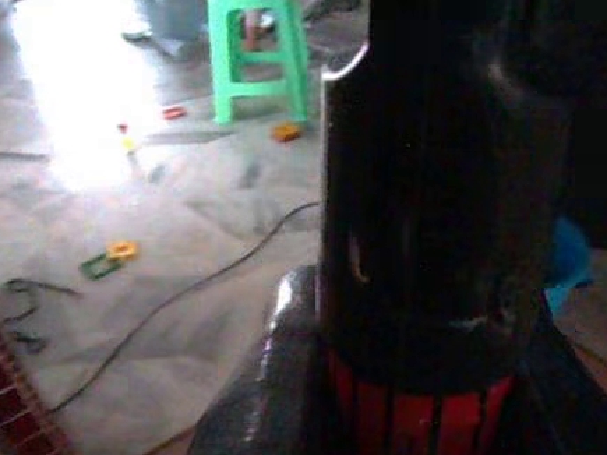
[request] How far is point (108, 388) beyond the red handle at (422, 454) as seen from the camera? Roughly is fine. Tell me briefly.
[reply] By about 99 cm.
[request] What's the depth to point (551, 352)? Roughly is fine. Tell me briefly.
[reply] Approximately 6 cm.
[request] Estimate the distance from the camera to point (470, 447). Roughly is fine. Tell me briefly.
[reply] Roughly 6 cm.
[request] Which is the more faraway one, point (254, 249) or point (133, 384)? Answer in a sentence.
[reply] Point (254, 249) is farther.
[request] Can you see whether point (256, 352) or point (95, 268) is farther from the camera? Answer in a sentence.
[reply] I'd go with point (95, 268).
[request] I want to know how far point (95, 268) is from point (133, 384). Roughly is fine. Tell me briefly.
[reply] Somewhere around 38 cm.
